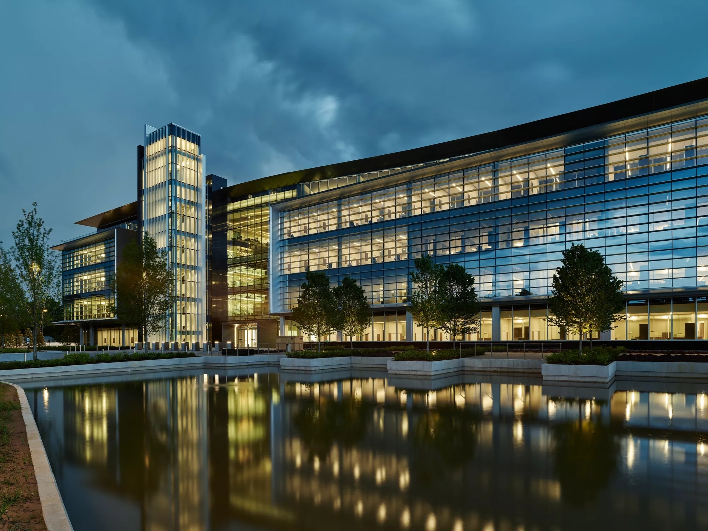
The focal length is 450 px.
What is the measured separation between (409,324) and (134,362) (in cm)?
2642

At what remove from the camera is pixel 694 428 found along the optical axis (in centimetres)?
1245

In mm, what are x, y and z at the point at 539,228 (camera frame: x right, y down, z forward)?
(16980, -3389, 41688)

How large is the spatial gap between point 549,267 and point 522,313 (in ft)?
16.3

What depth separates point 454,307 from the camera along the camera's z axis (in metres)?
34.3

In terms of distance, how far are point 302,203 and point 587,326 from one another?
3817cm

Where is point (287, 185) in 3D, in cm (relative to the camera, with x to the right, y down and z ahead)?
(-850, -1027, 5856)

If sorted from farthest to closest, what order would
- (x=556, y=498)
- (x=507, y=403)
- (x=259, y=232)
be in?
(x=259, y=232)
(x=507, y=403)
(x=556, y=498)

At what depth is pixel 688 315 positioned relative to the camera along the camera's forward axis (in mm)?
35469

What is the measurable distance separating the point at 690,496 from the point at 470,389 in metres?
14.0

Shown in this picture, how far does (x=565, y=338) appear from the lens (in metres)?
40.0

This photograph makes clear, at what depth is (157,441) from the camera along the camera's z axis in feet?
37.3

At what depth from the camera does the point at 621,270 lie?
37750mm

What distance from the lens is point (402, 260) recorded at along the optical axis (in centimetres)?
4909

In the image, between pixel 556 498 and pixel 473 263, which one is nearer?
pixel 556 498

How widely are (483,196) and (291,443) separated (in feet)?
126

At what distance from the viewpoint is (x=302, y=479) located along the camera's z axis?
836 cm

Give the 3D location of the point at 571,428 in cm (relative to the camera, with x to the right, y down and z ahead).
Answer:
(598, 450, 1253)

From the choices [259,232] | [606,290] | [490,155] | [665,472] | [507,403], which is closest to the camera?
[665,472]

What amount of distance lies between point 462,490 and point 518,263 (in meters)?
37.5

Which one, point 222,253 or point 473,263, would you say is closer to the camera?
point 473,263

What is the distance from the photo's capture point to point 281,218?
5981 centimetres

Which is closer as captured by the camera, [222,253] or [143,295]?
[143,295]
